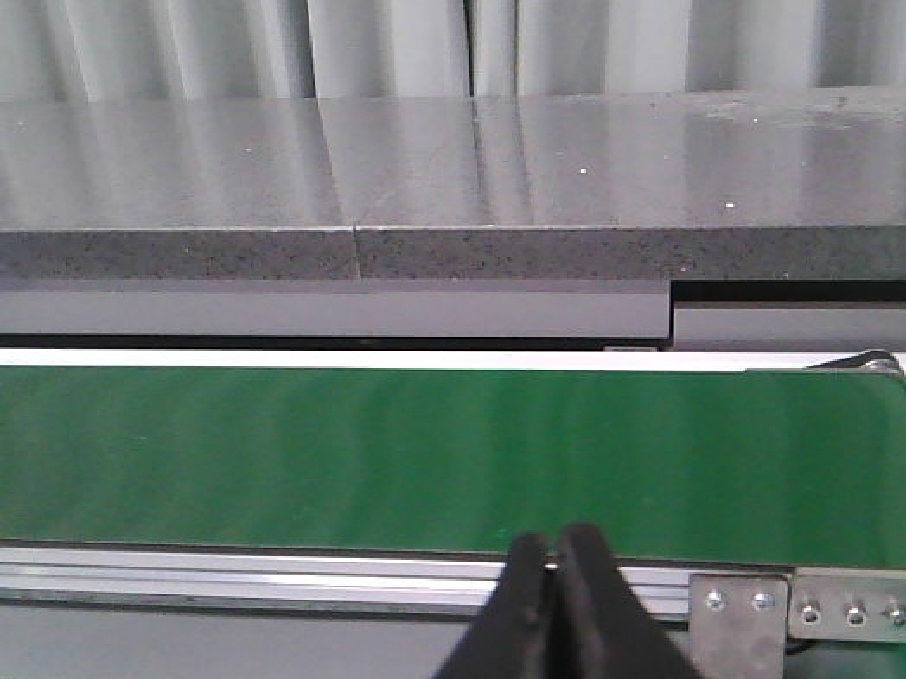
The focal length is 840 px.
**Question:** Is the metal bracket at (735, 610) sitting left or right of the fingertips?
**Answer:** right

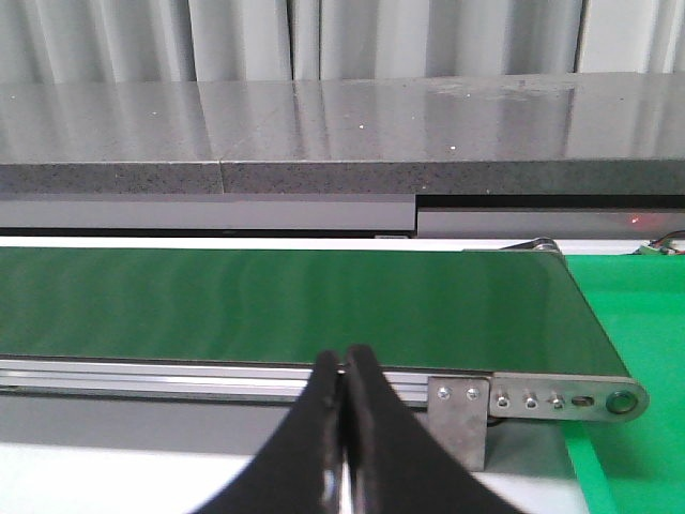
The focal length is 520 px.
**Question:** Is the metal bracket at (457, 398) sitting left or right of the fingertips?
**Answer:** right

